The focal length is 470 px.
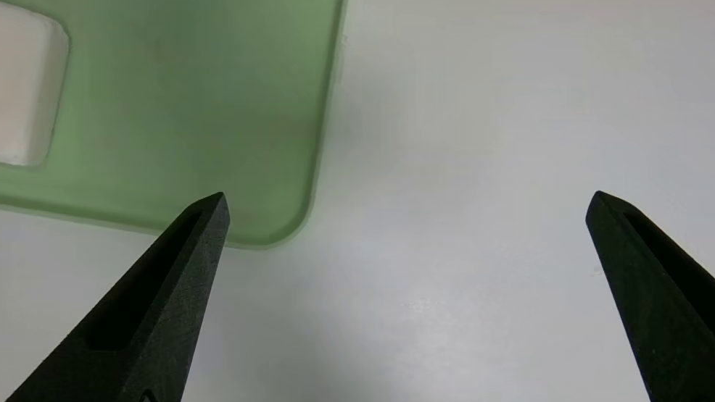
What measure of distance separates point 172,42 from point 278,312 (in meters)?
0.181

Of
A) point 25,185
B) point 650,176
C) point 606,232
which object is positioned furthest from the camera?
point 650,176

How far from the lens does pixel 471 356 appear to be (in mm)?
309

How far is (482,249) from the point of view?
0.310m

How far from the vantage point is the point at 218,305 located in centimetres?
29.9

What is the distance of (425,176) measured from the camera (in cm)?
30.8

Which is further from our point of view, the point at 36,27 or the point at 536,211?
the point at 536,211

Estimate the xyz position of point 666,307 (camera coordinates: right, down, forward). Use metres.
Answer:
(0.056, 0.019, 0.083)

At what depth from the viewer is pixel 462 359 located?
0.309m

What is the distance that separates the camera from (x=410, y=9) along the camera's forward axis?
0.307 m

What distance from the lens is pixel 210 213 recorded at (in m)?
0.108

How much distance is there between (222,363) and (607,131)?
298mm

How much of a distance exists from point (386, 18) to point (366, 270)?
6.39 inches

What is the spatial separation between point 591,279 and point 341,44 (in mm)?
228

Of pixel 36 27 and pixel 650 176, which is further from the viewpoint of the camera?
pixel 650 176

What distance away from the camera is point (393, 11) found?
0.307 meters

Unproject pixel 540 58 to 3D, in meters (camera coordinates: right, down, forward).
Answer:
(0.121, -0.094, 0.313)

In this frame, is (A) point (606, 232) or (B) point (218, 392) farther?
(B) point (218, 392)

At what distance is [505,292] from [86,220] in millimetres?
272

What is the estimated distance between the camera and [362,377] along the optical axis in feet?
0.999

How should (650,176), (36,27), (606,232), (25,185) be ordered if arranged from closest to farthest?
(606,232), (36,27), (25,185), (650,176)

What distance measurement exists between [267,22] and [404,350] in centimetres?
22.8

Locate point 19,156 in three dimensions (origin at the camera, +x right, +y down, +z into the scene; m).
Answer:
(-0.189, -0.025, 0.266)
